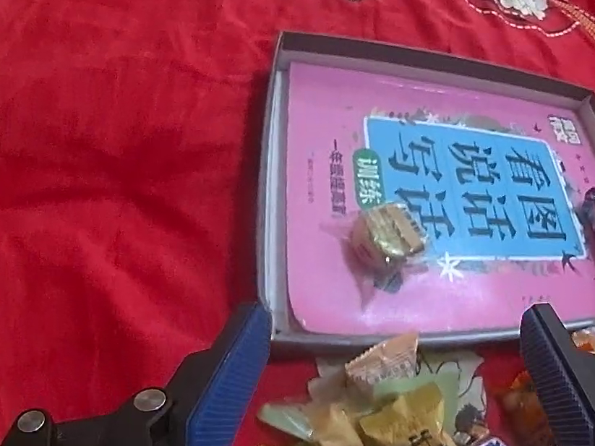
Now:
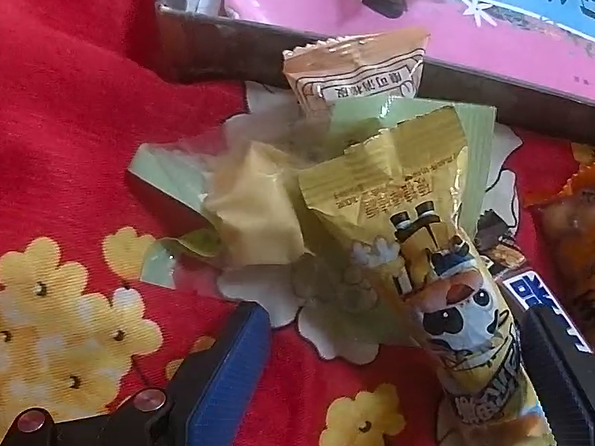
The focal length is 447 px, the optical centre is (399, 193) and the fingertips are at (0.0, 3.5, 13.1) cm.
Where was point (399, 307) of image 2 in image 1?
out of view
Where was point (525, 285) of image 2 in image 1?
out of view
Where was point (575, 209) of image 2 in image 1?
[522, 395]
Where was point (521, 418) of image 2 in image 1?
out of view
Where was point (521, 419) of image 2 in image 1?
out of view
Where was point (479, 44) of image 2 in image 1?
[453, 300]
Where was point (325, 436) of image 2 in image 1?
out of view
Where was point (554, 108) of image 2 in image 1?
[505, 339]
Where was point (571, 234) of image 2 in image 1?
[520, 410]
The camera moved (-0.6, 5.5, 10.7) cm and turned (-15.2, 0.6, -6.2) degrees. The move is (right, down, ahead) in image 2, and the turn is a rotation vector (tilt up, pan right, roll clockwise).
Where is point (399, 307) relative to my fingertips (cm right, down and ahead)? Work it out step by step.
In image 1: out of view, so can't triangulate
Estimated depth ≈ 10.3 cm
Right of the camera = (x − centre x) × depth ÷ focal length = (399 − 399) × 10.3 ÷ 447 = 0.0 cm
Down from the camera = (y − centre y) × depth ÷ focal length = (307 − 193) × 10.3 ÷ 447 = 2.6 cm
From the fingertips = (right, down, depth) − fingertips = (0.0, 2.6, 10.3) − (0.0, 3.5, 13.1) = (0.0, -0.9, -2.8) cm
Would the fingertips close on that exact spot? maybe
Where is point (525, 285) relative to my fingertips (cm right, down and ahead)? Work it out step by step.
In image 1: out of view, so can't triangulate
Estimated depth ≈ 14.2 cm
Right of the camera ≈ 4.2 cm
Down from the camera ≈ 3.0 cm
From the fingertips = (right, down, depth) − fingertips = (4.2, 3.0, 14.2) − (0.0, 3.5, 13.1) = (4.2, -0.5, 1.1) cm
Would the fingertips close on that exact spot? maybe
